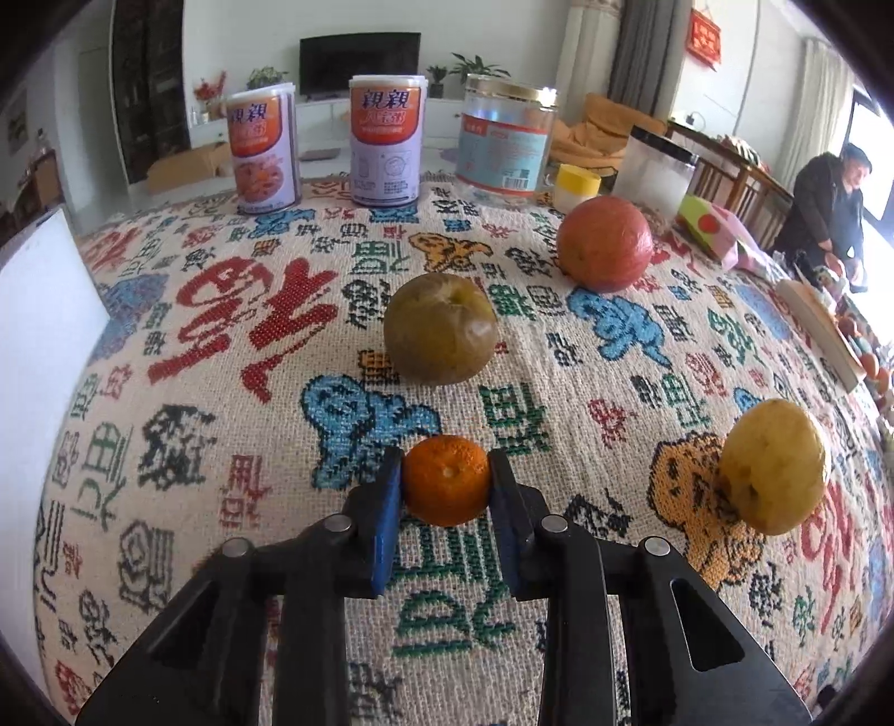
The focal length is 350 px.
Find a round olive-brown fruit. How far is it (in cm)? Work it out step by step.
Pixel: (442, 328)
Edge pixels: (383, 334), (497, 322)
Size in pixels = √((497 − 383)² + (334 − 322)²) = 115 px
True size ≈ 4.6 cm
Distance = focal length × true size ÷ size in pixels = 350 × 4.6 ÷ 115 = 14.0 cm
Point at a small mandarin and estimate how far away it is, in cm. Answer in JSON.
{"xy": [446, 487], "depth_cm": 10.1}
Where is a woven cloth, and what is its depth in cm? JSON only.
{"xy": [224, 391], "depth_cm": 14.2}
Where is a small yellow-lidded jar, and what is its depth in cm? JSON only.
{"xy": [579, 187], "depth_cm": 28.9}
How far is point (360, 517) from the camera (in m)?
0.081
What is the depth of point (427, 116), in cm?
197.3
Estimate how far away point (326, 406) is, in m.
0.144
